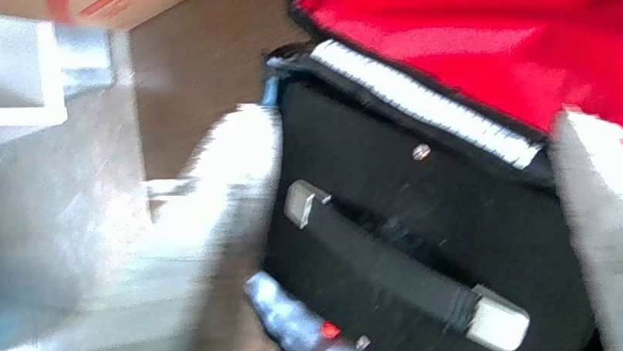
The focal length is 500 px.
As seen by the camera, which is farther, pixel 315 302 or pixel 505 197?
pixel 315 302

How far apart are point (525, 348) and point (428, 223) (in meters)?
0.092

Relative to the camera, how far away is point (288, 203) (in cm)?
39.6

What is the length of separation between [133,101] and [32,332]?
28.50 inches

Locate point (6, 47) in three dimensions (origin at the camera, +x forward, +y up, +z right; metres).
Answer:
(0.875, 0.214, -0.500)

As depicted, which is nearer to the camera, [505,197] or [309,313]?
[505,197]

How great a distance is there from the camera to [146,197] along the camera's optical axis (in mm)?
854

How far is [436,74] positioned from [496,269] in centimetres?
13.1

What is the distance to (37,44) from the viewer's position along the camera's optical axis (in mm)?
776

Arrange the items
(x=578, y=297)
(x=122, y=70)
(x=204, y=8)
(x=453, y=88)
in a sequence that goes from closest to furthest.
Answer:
(x=578, y=297) → (x=453, y=88) → (x=204, y=8) → (x=122, y=70)

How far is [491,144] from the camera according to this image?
0.901 feet

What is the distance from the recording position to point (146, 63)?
2.685 ft

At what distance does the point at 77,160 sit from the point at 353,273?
82.7 cm

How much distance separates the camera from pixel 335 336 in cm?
37.9

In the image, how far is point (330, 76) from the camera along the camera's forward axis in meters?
0.349

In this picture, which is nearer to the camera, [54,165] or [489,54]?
[489,54]

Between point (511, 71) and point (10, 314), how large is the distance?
144.3 centimetres

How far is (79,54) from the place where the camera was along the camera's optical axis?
85.2cm

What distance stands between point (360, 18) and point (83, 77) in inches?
25.48

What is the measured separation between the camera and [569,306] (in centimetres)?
25.8

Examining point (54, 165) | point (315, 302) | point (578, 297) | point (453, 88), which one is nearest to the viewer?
point (578, 297)

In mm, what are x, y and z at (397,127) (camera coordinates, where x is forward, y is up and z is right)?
(327, 32, 58)

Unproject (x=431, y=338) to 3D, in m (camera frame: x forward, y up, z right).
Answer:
(0.321, -0.107, 0.079)
